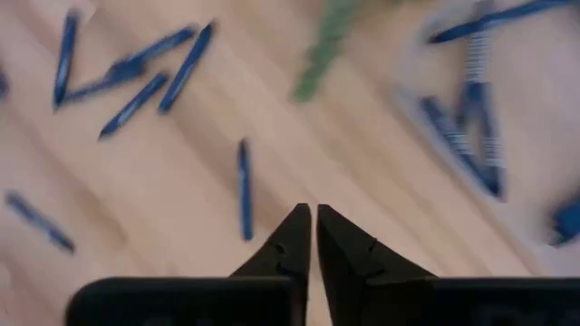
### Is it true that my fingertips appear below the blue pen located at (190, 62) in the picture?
yep

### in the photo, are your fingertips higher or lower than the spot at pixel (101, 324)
higher

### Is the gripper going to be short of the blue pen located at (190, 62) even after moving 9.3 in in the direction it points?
nope

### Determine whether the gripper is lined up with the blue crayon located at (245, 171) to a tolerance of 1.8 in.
nope

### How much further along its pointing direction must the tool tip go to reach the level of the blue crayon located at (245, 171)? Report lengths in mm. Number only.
137

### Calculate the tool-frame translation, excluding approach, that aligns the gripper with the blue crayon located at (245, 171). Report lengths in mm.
left by 47; down by 38

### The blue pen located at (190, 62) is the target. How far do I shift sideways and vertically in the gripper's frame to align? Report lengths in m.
left by 0.091; up by 0.049

